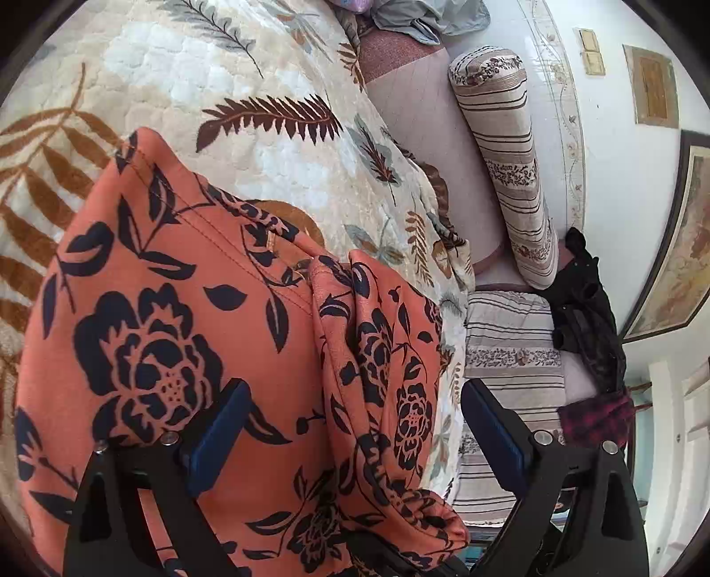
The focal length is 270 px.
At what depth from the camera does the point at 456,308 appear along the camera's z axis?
27.34 inches

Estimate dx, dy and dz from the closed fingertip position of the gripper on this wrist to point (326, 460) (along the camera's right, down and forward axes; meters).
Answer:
(-0.018, 0.069, 0.029)

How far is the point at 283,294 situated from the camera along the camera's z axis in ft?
0.51

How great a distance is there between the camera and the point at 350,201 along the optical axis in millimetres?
291

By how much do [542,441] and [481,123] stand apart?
59.7cm

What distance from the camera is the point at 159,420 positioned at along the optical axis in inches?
3.05

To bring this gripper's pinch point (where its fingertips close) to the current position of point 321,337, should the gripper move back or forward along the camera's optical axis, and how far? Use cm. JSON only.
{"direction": "forward", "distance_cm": 2.8}

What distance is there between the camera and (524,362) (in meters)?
0.70

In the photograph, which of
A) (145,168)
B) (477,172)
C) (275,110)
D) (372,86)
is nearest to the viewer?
(145,168)

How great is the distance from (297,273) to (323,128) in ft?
0.64

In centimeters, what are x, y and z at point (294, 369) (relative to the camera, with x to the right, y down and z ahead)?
(-3.4, 3.8, 15.1)

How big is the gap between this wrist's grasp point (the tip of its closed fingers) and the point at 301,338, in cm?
4.6

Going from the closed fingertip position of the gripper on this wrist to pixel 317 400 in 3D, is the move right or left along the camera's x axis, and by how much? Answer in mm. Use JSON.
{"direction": "left", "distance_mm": 23}

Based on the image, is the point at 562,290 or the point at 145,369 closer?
the point at 145,369

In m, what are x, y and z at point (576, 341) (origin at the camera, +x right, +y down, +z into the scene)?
(0.717, 0.120, 0.655)

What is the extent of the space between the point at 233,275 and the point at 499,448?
0.438 feet

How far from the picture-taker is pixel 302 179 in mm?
224

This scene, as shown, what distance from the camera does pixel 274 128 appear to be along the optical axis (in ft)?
0.64

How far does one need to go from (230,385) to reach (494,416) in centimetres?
9.9

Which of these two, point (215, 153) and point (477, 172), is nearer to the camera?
point (215, 153)

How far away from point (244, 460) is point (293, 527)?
0.06 metres

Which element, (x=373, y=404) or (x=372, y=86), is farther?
(x=372, y=86)

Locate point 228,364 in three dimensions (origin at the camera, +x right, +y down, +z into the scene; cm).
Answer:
(-5.7, 2.7, 11.3)

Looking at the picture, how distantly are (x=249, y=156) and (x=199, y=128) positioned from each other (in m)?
0.05

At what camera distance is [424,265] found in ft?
1.66

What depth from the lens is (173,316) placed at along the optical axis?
9.1 cm

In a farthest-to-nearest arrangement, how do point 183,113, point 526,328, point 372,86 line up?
point 526,328, point 372,86, point 183,113
